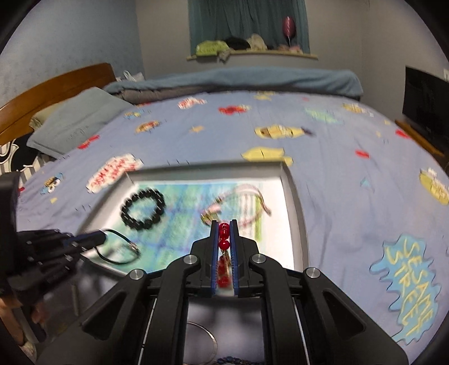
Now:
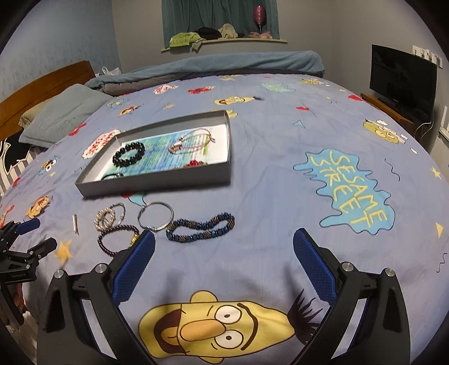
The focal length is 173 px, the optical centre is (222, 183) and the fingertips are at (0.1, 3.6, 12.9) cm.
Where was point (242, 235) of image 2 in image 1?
out of view
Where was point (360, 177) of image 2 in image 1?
[424, 272]
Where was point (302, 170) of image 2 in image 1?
[378, 273]
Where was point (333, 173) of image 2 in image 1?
[405, 274]
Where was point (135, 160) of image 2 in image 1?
[152, 223]
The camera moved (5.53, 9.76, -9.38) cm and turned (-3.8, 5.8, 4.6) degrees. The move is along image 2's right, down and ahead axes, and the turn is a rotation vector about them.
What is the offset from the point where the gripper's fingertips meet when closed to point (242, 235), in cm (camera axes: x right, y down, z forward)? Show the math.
Same point in image 1: out of view, so can't triangulate
Estimated depth ≈ 17.0 cm
Right of the camera = (x - centre x) * depth / focal length = (242 - 222) * 17.0 / 173 = 2.0 cm
Down from the camera = (y - centre y) * depth / focal length = (235 - 183) * 17.0 / 173 = 5.1 cm
Offset = (right, down, depth) - fingertips = (2.0, 5.1, 17.0) - (0.1, 3.6, 12.9) = (1.9, 1.5, 4.1) cm
Is that point where the fingertips would close? no
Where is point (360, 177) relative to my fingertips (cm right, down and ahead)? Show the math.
Same point in image 1: (424, 272)
Lens distortion: too large to triangulate
Estimated depth ≈ 19.7 cm
Right of the camera ≈ 20.7 cm
Down from the camera ≈ -0.9 cm
Offset = (right, down, depth) - fingertips = (20.7, -0.9, 19.7) - (0.1, 3.6, 12.9) = (20.6, -4.5, 6.8) cm
Is that point where the fingertips would close? no
